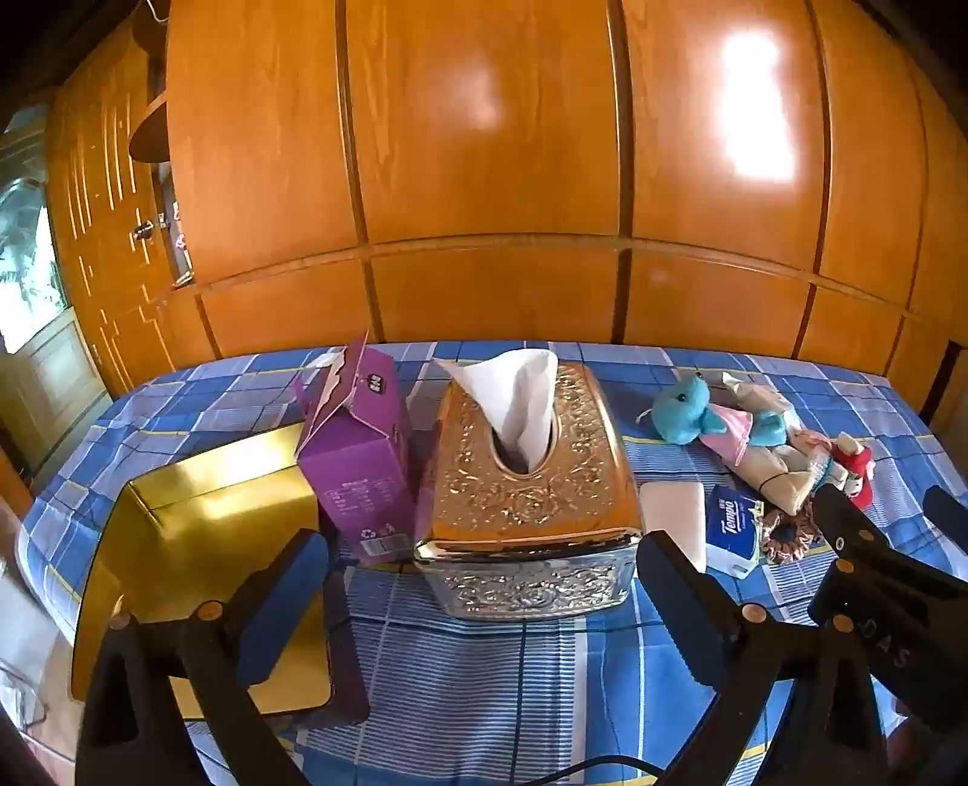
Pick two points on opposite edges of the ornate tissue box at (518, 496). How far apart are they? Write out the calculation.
Actual size ≈ 11.5 cm
Edges: (418, 514), (632, 477)
Size in pixels = √((632 − 418)² + (514 − 477)²) = 217 px
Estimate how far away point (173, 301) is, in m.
0.554
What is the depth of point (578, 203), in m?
0.434
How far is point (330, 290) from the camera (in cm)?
54.1
